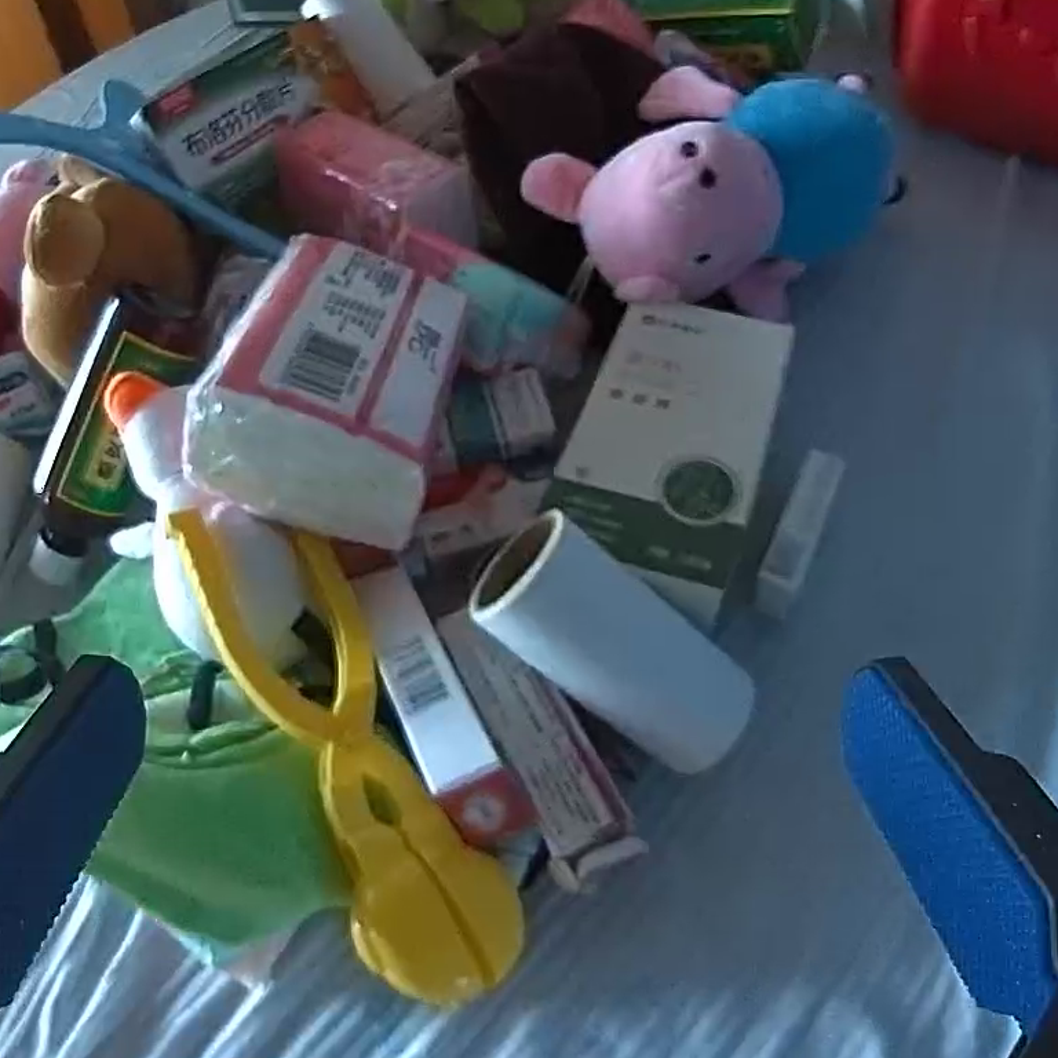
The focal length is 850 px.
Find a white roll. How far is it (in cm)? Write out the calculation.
Location: (551, 597)
Edge pixels: (573, 699), (658, 595)
Span in the image = sqrt((658 - 573)^2 + (699 - 595)^2) = 134 px
Physical span: about 4.4 cm
Distance from the camera = focal length * physical span / span in the image = 850 * 4.4 / 134 = 27.9 cm
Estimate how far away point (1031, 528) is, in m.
0.331
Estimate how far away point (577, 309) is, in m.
0.412
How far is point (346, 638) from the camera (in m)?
0.285
